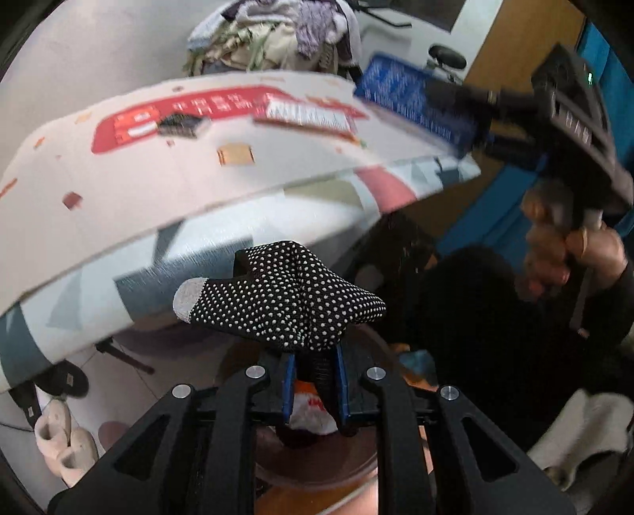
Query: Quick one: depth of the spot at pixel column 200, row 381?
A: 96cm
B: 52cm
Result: B
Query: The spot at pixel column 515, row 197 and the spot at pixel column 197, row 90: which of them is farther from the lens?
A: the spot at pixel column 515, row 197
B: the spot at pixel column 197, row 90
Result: A
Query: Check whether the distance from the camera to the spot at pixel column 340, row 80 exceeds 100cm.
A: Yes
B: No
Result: B
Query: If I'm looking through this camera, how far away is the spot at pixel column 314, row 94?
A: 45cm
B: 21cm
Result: A
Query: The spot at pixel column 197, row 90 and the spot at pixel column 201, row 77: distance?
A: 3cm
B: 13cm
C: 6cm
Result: B
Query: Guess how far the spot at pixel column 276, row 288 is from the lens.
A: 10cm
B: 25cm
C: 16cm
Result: A
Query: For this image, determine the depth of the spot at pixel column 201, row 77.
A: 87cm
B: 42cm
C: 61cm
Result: B
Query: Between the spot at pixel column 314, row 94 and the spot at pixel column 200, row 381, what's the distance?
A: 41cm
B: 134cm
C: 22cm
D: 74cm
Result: D
